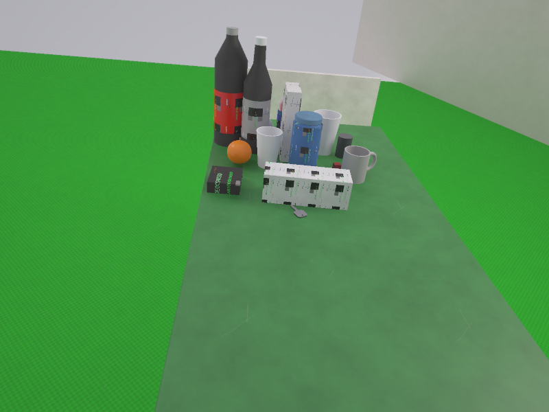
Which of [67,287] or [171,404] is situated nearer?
[171,404]

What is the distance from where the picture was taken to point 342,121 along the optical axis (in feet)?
5.137

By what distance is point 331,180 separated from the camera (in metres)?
0.894

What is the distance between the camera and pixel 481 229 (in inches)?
98.29

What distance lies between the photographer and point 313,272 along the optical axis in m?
0.737

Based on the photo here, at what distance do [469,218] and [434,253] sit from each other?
2.007 meters

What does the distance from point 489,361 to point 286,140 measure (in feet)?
2.266

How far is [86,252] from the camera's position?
199.3 centimetres

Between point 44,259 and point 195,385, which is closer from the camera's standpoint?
point 195,385

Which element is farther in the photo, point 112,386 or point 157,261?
point 157,261

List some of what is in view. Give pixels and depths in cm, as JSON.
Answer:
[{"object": "bottle", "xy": [256, 96], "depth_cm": 106.3}, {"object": "cylinder", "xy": [342, 143], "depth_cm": 115.1}, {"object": "box", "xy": [289, 117], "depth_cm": 105.3}]

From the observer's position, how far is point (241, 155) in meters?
1.052

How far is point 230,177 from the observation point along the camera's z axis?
0.958 metres

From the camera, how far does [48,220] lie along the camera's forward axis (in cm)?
218.3

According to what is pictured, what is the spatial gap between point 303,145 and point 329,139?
17.0cm

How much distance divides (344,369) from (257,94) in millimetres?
726

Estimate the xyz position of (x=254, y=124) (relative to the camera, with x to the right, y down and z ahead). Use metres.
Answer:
(-0.054, -0.219, 1.103)

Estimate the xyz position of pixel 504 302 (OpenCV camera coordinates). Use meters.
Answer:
(0.401, 0.168, 0.715)
